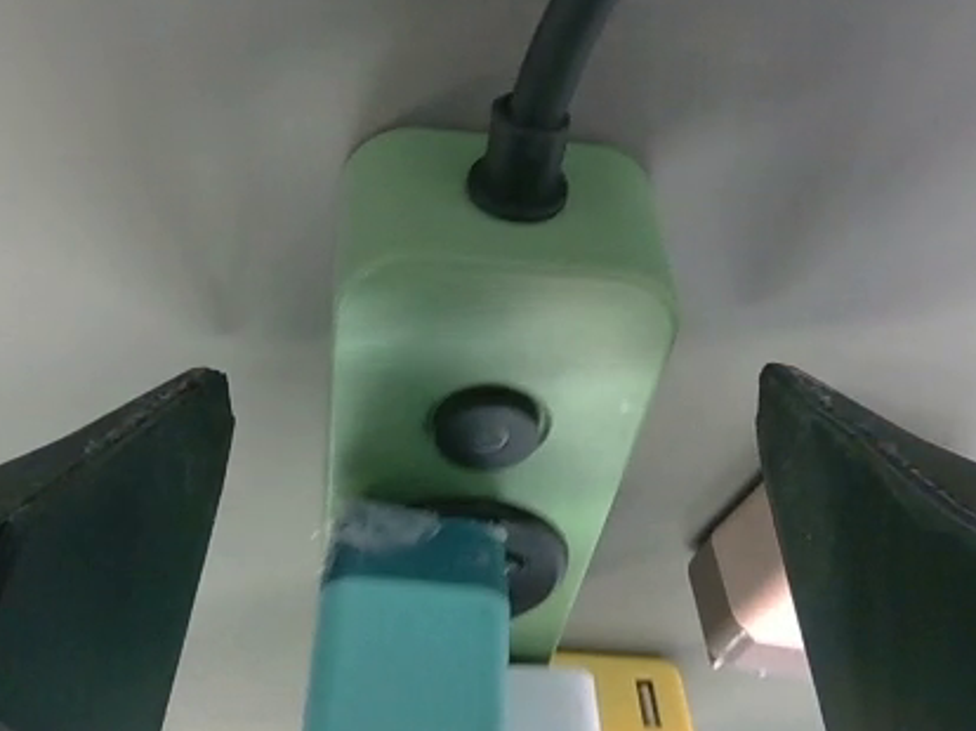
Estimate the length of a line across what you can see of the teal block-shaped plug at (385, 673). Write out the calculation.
Actual size ≈ 2.8 cm
Edges: (312, 666), (509, 686)
Apparent size = √((509 − 312)² + (686 − 666)²) = 198 px
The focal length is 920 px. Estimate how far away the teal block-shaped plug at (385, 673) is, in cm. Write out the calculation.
Distance from the camera = focal length × actual size ÷ apparent size = 920 × 2.8 ÷ 198 = 13.0 cm
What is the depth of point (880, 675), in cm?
10.0
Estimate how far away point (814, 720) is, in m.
0.27
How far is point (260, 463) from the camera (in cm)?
18.0
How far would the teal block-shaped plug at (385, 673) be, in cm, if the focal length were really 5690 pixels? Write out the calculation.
Distance from the camera = focal length × actual size ÷ apparent size = 5690 × 2.8 ÷ 198 = 80.5 cm
